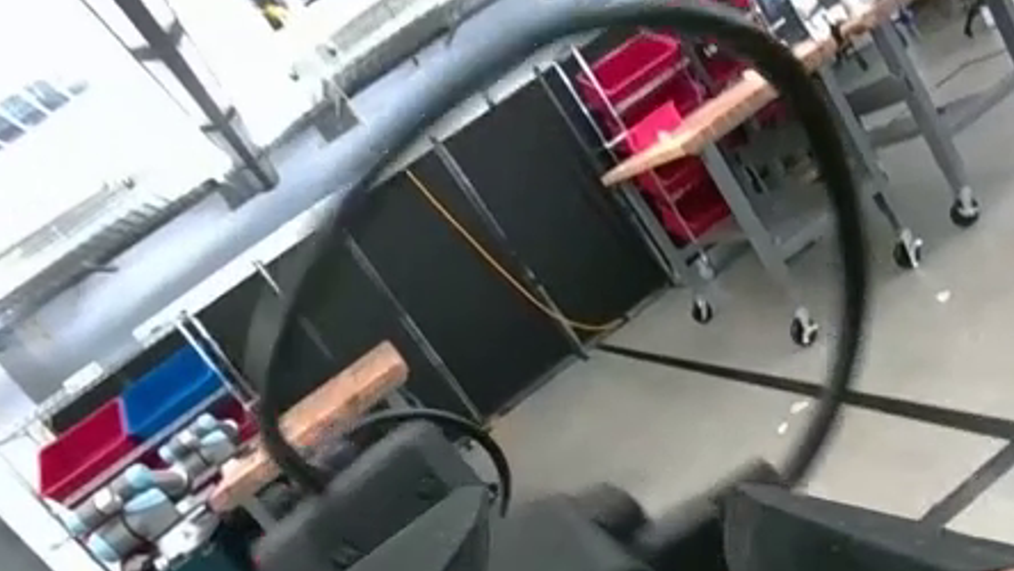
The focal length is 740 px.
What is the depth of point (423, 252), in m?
4.87
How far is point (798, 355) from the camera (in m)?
3.16
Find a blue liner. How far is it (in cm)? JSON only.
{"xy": [181, 382], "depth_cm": 427.1}
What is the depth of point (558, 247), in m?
5.03
